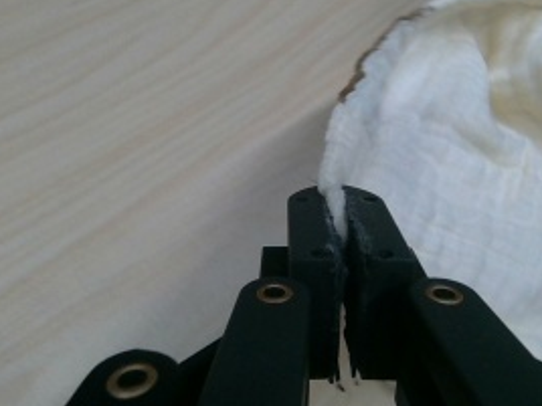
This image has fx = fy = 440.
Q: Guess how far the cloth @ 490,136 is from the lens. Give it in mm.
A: I'd estimate 171 mm.
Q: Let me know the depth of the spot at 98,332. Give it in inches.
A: Somewhere near 6.1 in.
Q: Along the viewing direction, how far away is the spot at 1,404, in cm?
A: 14.1 cm, roughly.
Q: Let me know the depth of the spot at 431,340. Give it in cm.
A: The camera is 6.2 cm from the spot at 431,340.
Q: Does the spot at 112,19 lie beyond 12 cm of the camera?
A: Yep
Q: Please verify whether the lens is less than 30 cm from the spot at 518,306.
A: Yep
